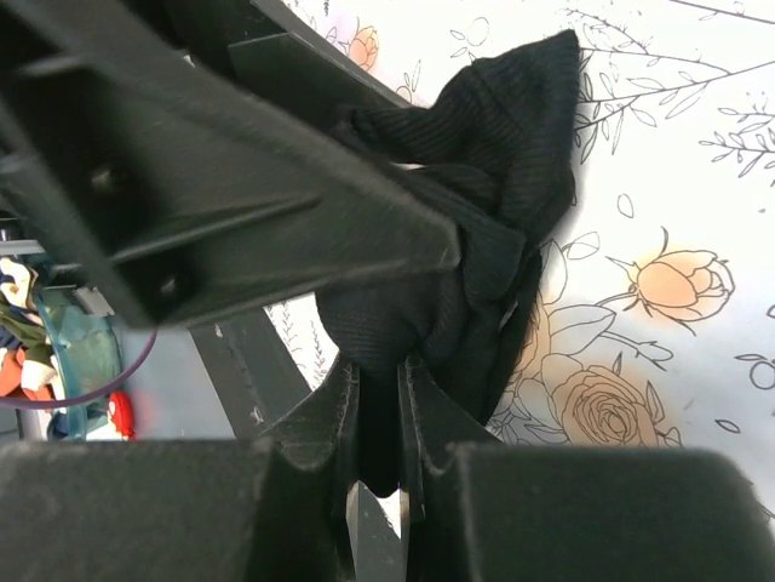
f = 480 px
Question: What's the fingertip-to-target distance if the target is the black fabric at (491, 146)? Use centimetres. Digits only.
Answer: 7.0

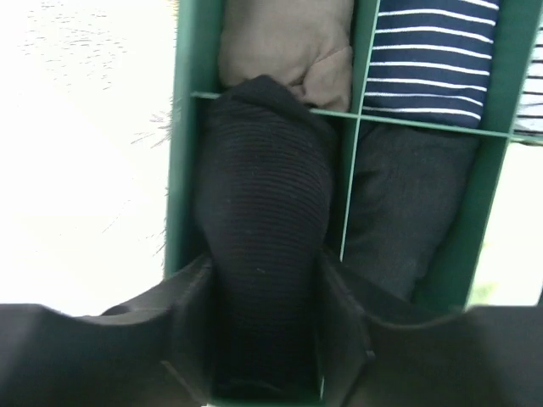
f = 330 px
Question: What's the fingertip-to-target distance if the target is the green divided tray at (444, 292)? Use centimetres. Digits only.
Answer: 8.3

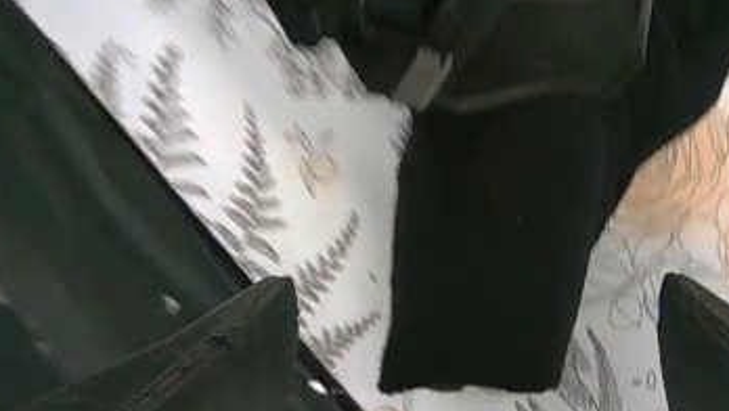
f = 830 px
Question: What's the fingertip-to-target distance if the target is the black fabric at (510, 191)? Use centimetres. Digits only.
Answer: 2.8

